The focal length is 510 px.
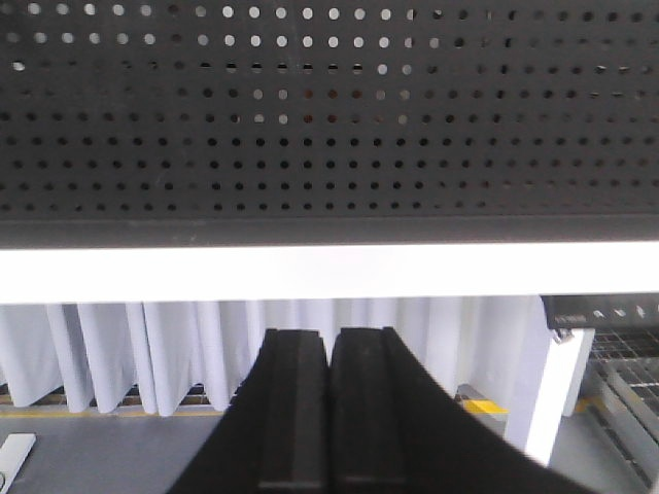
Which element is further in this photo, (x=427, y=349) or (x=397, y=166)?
(x=427, y=349)

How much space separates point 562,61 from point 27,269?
15.61 inches

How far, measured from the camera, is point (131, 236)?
14.82 inches

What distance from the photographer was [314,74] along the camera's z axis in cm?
33.2

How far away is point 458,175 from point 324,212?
101mm

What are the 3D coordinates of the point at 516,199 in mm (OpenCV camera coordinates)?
(139, -24, 381)

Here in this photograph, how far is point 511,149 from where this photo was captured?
1.192ft

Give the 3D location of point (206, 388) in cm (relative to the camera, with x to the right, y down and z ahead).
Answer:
(-32.3, 41.5, 134.8)

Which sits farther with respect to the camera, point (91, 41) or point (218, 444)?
point (91, 41)

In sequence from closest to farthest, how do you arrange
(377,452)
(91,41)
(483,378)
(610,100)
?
(377,452) < (91,41) < (610,100) < (483,378)

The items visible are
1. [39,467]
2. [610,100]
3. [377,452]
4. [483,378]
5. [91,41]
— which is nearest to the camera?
[377,452]

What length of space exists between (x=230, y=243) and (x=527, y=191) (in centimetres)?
22.5

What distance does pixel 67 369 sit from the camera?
1.271m

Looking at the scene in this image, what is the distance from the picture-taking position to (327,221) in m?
0.383

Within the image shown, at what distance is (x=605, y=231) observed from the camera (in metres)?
0.399

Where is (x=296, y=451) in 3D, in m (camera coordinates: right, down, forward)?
(-0.005, 0.032, 0.073)

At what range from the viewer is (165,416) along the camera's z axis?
133.1 cm

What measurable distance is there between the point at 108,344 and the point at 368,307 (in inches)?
25.29

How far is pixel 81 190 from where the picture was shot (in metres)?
0.358

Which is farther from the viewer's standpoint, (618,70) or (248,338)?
(248,338)

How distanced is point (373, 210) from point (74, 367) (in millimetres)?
1163

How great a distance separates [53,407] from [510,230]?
1374 mm

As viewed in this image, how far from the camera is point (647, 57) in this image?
0.341 m
